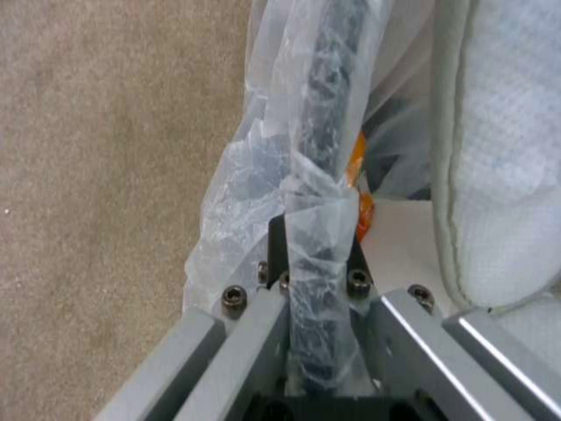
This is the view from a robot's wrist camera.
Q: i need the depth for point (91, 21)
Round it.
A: Estimated at 38 centimeters.
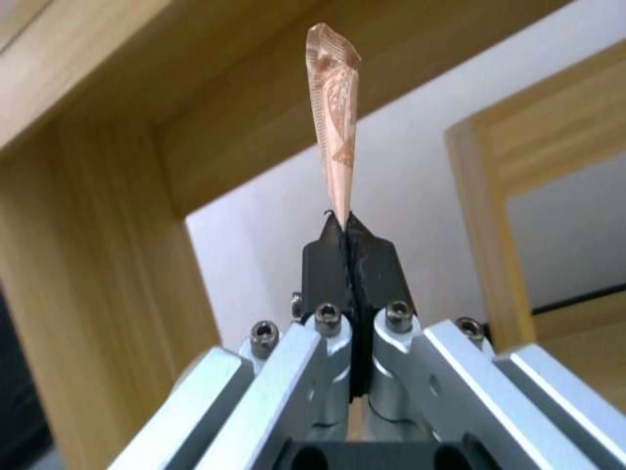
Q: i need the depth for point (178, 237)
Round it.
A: Estimated at 78 centimeters.
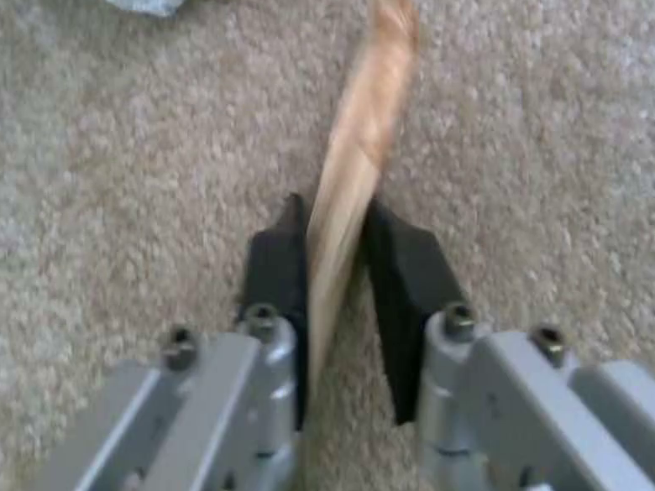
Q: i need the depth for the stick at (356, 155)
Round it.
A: Estimated at 12 centimeters.
